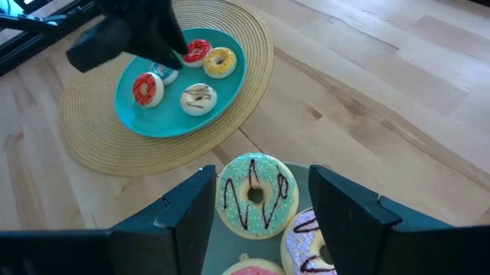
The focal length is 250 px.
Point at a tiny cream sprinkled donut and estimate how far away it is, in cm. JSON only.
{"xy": [220, 59], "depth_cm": 35.9}
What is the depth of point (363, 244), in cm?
6.8
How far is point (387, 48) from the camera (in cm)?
33.1
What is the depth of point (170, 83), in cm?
38.0
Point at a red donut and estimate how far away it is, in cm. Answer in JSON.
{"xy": [200, 46], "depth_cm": 38.0}
